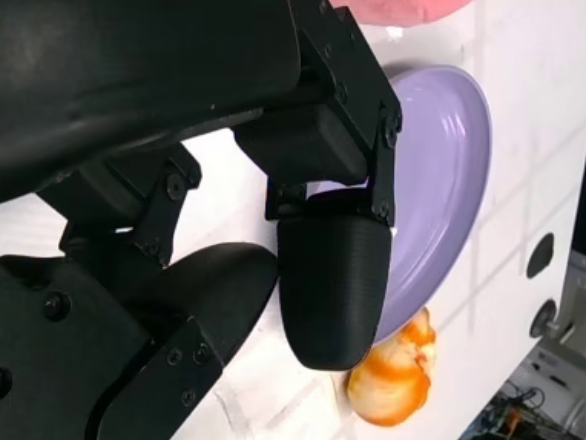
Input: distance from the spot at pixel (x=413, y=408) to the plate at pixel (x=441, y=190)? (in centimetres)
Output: Estimated: 17.9 centimetres.
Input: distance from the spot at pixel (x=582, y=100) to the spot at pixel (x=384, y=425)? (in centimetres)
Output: Estimated: 37.2 centimetres.
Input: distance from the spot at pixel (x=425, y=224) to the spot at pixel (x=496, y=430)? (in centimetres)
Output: Estimated: 248.7 centimetres.
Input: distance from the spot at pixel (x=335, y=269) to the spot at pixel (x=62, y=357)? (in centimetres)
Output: Estimated: 6.5 centimetres.
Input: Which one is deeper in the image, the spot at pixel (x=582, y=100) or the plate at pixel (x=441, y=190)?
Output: The spot at pixel (x=582, y=100) is further.
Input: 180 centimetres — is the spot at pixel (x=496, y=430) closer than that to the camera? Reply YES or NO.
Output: NO
